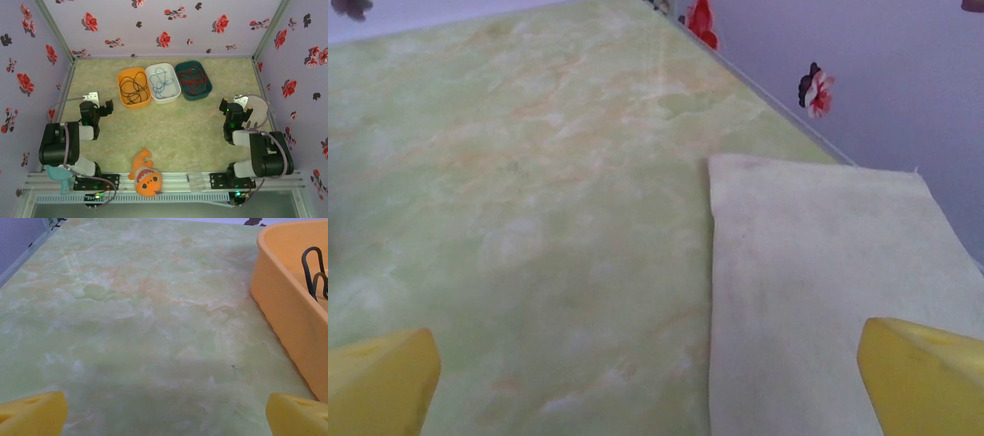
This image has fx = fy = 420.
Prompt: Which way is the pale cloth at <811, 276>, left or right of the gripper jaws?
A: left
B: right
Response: B

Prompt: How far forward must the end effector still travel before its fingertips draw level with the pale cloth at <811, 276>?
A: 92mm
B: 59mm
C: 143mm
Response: A

